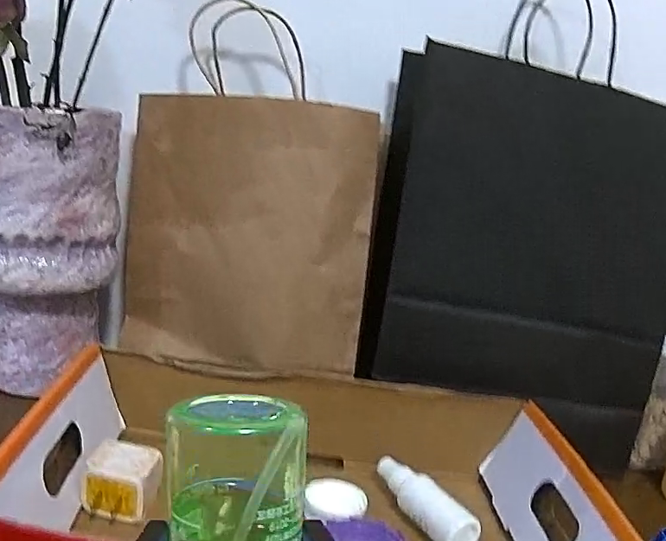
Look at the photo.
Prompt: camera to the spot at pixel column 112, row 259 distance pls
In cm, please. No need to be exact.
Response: 51 cm

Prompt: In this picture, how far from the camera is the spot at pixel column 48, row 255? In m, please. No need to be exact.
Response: 0.46 m

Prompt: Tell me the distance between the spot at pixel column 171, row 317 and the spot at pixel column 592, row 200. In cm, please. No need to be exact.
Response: 36 cm

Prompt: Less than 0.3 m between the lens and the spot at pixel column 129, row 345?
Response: No

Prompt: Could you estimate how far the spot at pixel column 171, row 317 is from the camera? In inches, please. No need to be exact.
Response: 21 in

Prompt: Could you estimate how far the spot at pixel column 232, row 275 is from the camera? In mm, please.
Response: 524 mm

